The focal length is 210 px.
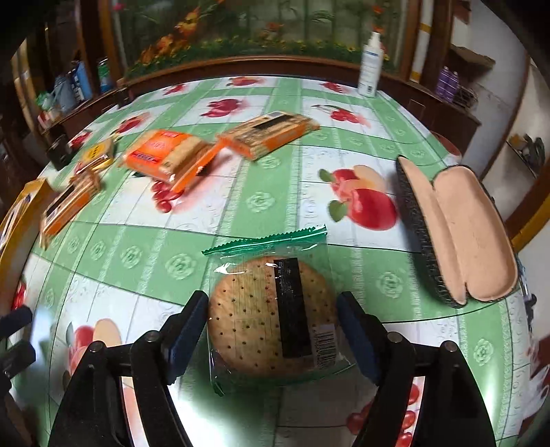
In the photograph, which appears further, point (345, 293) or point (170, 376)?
point (345, 293)

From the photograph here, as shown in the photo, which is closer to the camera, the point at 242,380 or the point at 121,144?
the point at 242,380

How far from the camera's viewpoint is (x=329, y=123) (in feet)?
0.88

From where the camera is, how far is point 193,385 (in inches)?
3.84

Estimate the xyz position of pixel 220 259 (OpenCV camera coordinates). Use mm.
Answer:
(-31, 13, 124)

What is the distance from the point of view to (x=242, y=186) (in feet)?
0.62

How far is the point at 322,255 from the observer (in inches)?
5.13

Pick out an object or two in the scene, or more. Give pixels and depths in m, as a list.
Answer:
- round cracker pack [275,316]: 0.102 m
- table [261,199]: 0.179 m

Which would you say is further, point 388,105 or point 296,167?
point 388,105

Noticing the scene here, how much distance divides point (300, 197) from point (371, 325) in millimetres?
125

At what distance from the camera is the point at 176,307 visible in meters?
0.12

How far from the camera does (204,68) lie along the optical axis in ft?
2.80

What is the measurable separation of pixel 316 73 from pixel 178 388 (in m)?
1.27

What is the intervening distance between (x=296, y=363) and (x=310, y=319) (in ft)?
0.08

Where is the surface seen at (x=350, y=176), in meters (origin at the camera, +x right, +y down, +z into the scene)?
(0.081, -0.062, 0.198)

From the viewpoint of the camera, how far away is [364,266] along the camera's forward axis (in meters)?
0.14

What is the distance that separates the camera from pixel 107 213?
17.4 centimetres

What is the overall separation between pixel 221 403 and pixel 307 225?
0.14 metres
